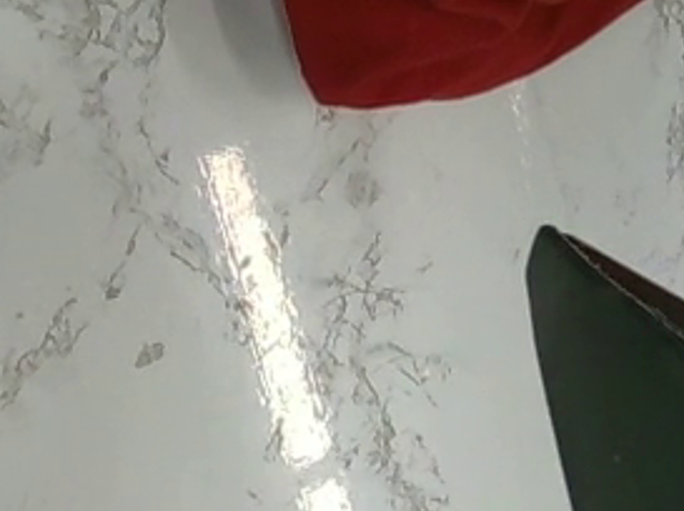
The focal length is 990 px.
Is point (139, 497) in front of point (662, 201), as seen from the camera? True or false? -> True
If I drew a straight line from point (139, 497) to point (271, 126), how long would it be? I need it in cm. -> 13.1 centimeters
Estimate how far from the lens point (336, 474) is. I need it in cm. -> 35.7 centimeters
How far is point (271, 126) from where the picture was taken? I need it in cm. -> 33.5 centimeters
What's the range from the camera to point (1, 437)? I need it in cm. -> 31.0 centimeters
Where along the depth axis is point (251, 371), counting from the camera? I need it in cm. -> 34.1 centimeters
